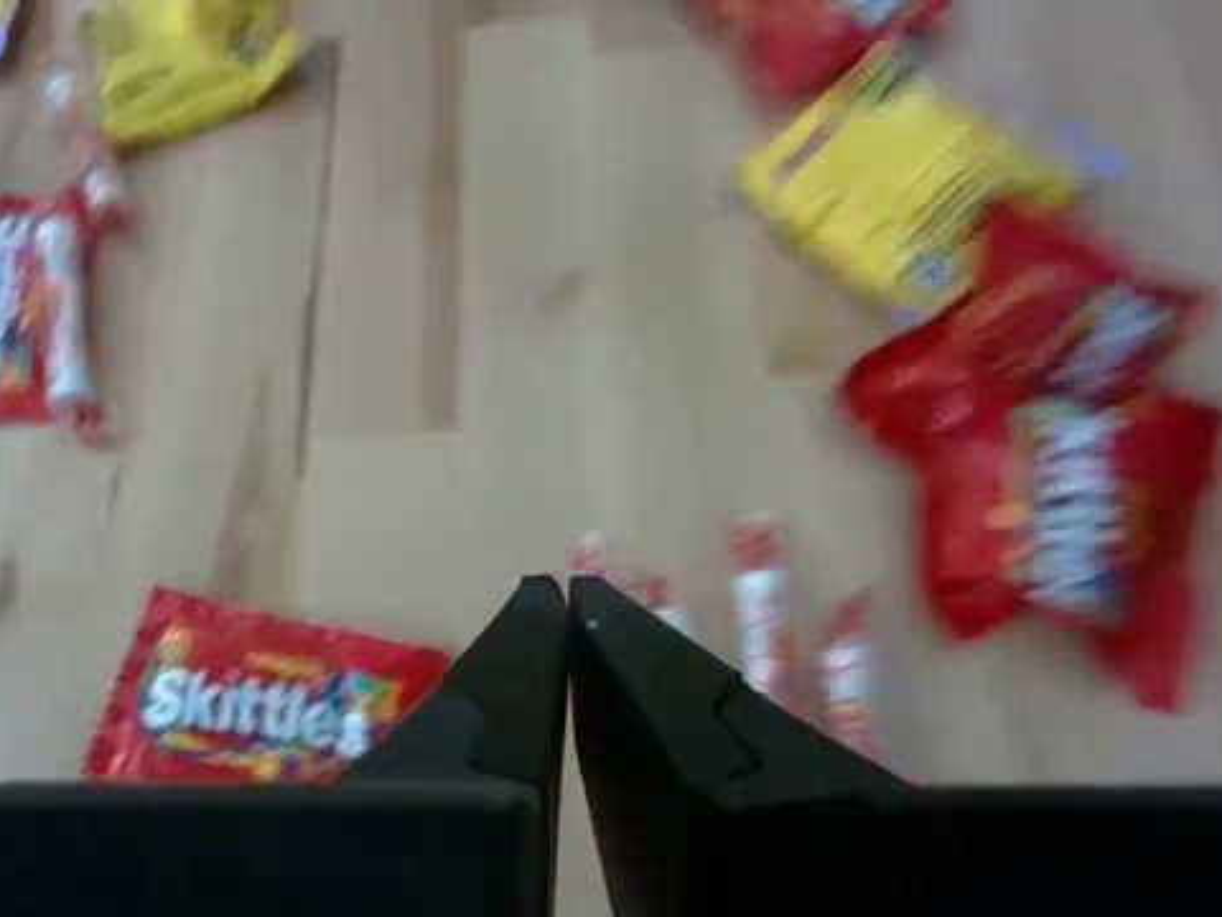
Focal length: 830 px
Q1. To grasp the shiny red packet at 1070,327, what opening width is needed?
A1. Roughly 5.0cm.

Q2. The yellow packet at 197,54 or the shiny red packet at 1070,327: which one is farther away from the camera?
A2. The yellow packet.

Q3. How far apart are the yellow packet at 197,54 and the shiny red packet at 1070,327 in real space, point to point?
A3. Roughly 27.2cm.

